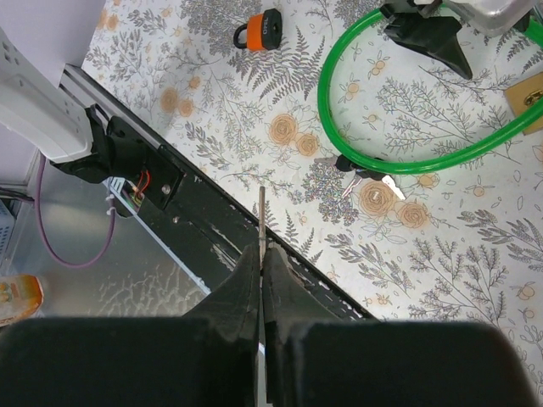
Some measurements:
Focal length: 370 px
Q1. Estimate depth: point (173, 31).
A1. Approx. 57.1 cm

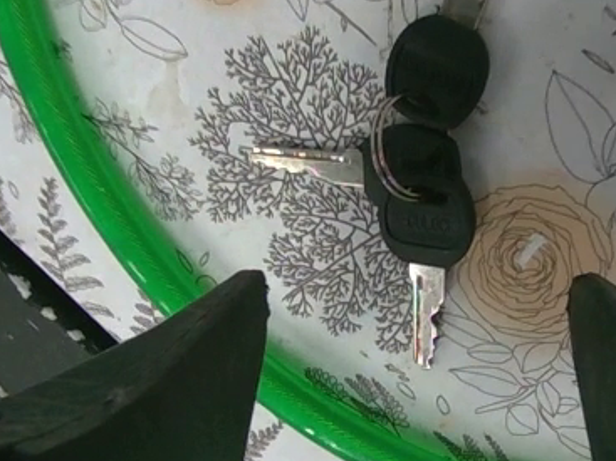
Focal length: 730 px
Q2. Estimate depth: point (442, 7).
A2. Approx. 15.2 cm

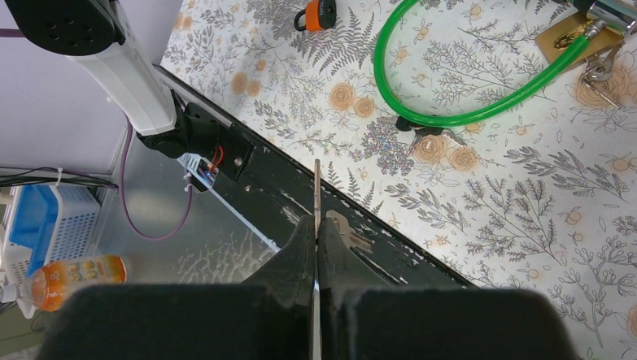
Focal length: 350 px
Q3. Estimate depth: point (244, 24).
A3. Approx. 61.5 cm

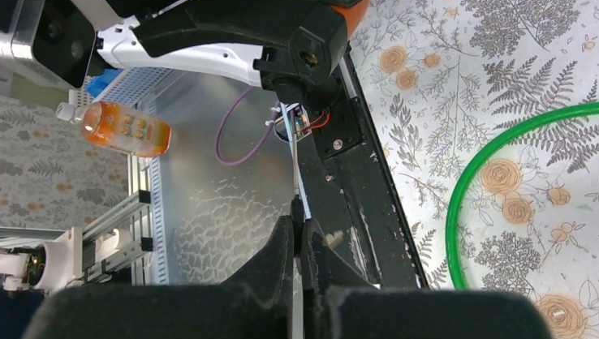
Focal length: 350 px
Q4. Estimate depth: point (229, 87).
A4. Approx. 68.7 cm

